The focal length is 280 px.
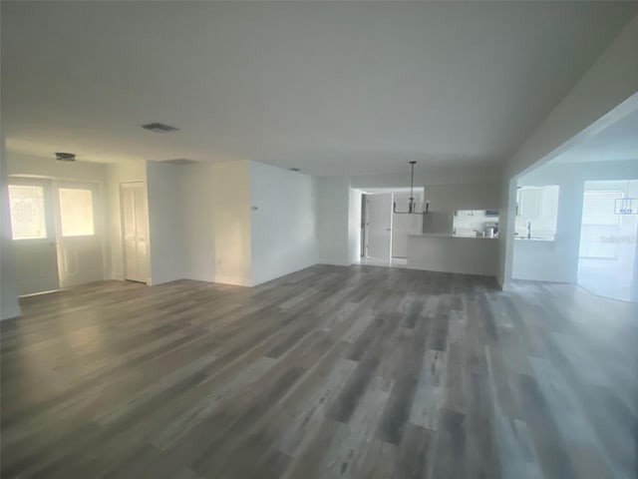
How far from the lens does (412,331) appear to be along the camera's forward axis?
367cm

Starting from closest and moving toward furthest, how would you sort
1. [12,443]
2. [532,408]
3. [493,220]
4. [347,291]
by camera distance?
[12,443]
[532,408]
[347,291]
[493,220]

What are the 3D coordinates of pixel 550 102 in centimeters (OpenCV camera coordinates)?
(214, -127, 261)

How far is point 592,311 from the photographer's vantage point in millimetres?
4484

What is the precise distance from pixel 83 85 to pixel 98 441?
2.72 metres

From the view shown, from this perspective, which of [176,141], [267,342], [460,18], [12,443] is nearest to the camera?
[460,18]

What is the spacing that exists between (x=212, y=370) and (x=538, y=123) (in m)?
4.44

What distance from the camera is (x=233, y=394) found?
2.39 m

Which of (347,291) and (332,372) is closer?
(332,372)

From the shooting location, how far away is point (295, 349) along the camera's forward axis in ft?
10.4

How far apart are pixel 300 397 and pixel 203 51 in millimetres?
2665

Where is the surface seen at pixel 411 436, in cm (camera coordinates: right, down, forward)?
(63, 135, 193)

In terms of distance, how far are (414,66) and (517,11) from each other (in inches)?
26.3

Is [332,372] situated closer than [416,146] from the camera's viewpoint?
Yes

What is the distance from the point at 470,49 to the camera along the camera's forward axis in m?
1.79

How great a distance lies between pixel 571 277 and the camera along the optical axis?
6289 millimetres

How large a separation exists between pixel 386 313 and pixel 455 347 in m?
1.21

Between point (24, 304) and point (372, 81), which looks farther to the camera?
point (24, 304)

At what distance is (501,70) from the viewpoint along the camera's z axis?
2051mm

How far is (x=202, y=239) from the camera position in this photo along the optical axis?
6.43 m

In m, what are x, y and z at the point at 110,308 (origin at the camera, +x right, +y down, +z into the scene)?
(-3.41, 1.13, 4.60)

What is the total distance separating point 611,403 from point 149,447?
11.5 feet

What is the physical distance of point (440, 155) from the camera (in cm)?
520
